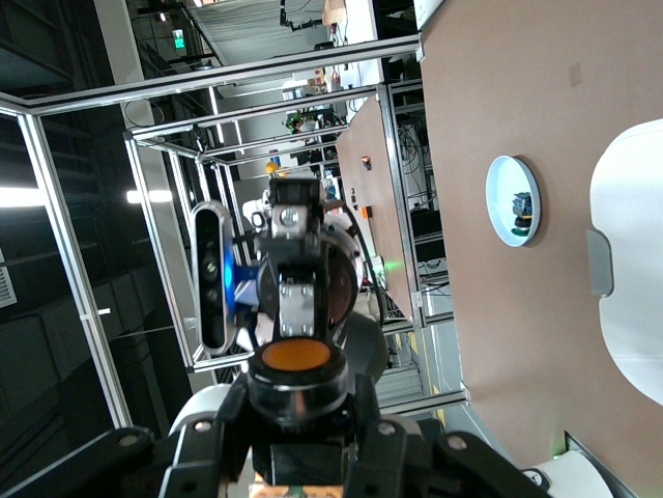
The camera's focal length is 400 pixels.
**Depth comparison between the point at (281,184) and the point at (423,73): which is farther?**
the point at (423,73)

**Depth comparison between the point at (258,438) and the point at (52,194): which is farther?**
the point at (52,194)

**Depth comparison between the point at (448,98) and the point at (298,481): which is farther?**
the point at (448,98)

**If I'm looking through this camera, how far away is the point at (27,101)? (in inches)**
roughly 44.7 inches

